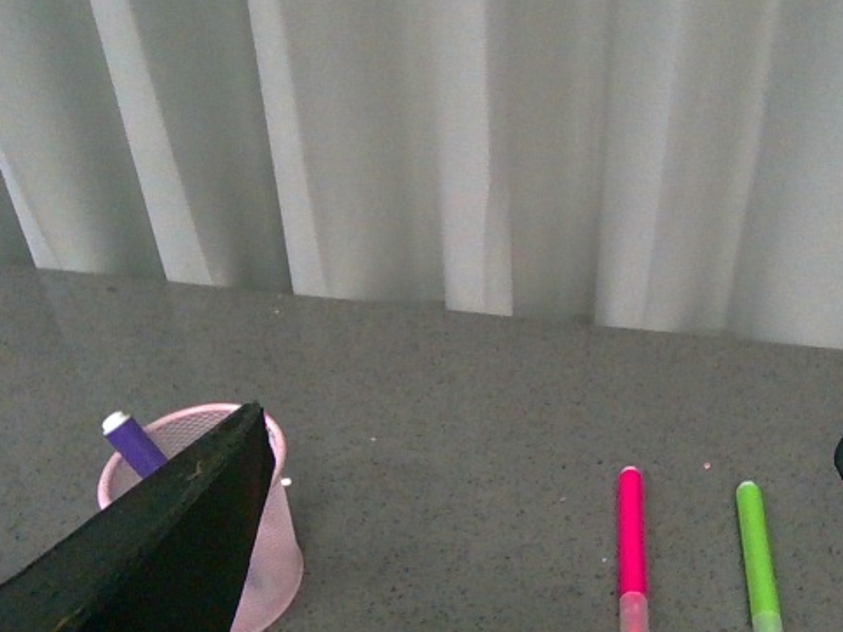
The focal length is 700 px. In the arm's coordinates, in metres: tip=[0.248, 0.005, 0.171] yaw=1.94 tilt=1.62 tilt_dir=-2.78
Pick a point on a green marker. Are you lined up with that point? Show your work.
Green marker: at (761, 575)
Spot straight below the gripper: below the picture
Gap right in the picture ≈ 0.140 m
Gap up in the picture ≈ 0.192 m
Picture right, in the arm's axes = (cos(yaw), sin(yaw)) = (cos(1.94), sin(1.94)) = (-0.361, 0.933)
Picture up, in the arm's axes = (-sin(yaw), cos(yaw)) = (-0.933, -0.361)
Move = gap right × picture right + gap up × picture up = 0.140 × (-0.361, 0.933) + 0.192 × (-0.933, -0.361) = (-0.230, 0.061) m
Goal = tip + move = (0.248, 0.005) + (-0.230, 0.061) = (0.018, 0.066) m
Length of the move = √((-0.230)² + 0.061²) = 0.238 m
Lined up (within 0.02 m)? 0.238 ≥ 0.02, so no
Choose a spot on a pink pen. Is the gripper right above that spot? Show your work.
Pink pen: at (630, 561)
Spot straight below the gripper: below the picture
Gap right in the picture ≈ 0.068 m
Gap up in the picture ≈ 0.203 m
Picture right, in the arm's axes = (cos(yaw), sin(yaw)) = (cos(1.94), sin(1.94)) = (-0.361, 0.933)
Picture up, in the arm's axes = (-sin(yaw), cos(yaw)) = (-0.933, -0.361)
Move = gap right × picture right + gap up × picture up = 0.068 × (-0.361, 0.933) + 0.203 × (-0.933, -0.361) = (-0.214, -0.010) m
Goal = tip + move = (0.248, 0.005) + (-0.214, -0.010) = (0.034, -0.005) m
Length of the move = √((-0.214)² + (-0.010)²) = 0.214 m
Lined up (within 0.02 m)? 0.214 ≥ 0.02, so no
